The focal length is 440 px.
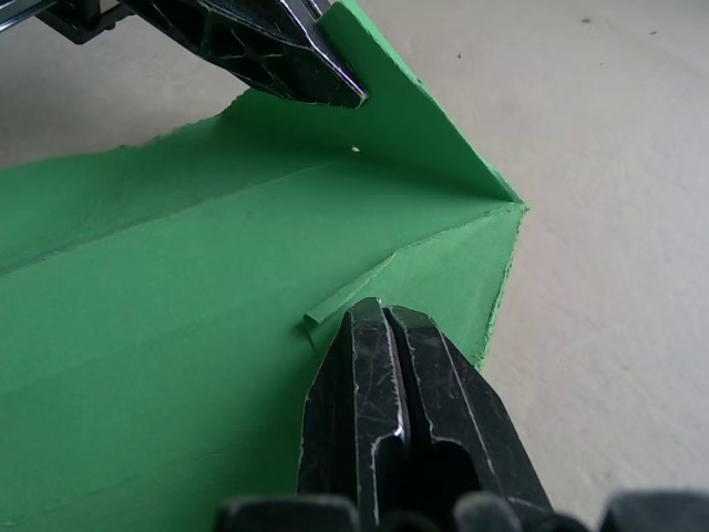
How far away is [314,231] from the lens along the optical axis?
0.123 m

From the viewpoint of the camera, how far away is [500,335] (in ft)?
0.361

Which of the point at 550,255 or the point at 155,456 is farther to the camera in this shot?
the point at 550,255

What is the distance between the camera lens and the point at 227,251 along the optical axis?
122mm

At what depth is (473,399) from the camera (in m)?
0.065

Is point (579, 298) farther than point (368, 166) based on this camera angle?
No

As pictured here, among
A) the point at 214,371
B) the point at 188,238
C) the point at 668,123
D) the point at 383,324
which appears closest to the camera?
the point at 383,324

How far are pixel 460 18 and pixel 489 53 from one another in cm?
2.6

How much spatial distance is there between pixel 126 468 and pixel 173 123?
0.396 feet

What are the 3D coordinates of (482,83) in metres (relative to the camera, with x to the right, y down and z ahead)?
(0.047, -0.066, 0.159)

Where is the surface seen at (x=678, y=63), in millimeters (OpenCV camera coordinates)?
(121, -74, 160)

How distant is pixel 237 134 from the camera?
0.148m

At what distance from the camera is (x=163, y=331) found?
0.110 m

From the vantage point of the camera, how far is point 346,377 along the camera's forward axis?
0.068 metres

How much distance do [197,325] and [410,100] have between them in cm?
8.0

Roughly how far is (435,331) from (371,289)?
3.5 cm

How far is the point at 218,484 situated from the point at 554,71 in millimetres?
172

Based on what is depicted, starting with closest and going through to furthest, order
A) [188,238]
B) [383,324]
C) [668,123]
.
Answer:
[383,324] < [188,238] < [668,123]

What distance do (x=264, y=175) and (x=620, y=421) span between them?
11.6cm

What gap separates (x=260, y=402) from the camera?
97mm

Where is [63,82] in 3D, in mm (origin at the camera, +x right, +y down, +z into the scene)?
(-118, -73, 174)

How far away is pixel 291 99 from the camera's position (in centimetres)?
11.6
